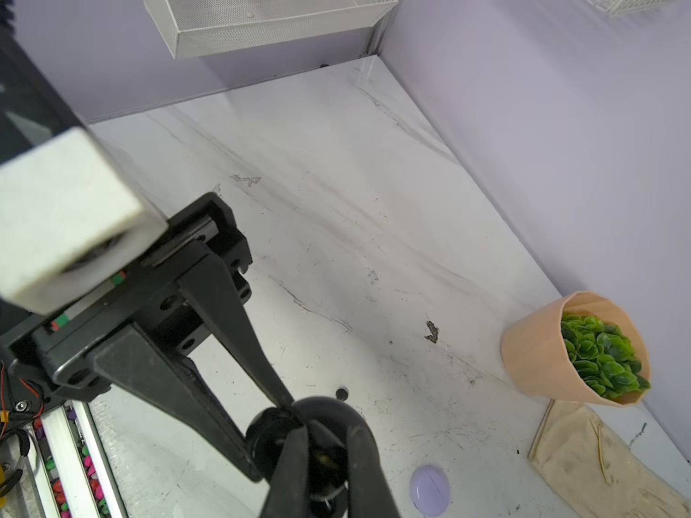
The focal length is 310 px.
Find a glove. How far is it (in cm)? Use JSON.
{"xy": [606, 474], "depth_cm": 45.6}
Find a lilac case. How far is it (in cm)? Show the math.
Position in the image: (429, 490)
Edges: (409, 491), (450, 489)
Apparent size = √((450 - 409)² + (491 - 489)²) = 41 px
True size ≈ 5.1 cm
Depth = focal length · true size / apparent size = 310 · 5.1 / 41 = 38.6 cm
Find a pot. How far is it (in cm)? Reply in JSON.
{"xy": [535, 354], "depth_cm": 42.3}
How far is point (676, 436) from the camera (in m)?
0.528
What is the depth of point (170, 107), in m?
0.526
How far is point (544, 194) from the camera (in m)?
0.558
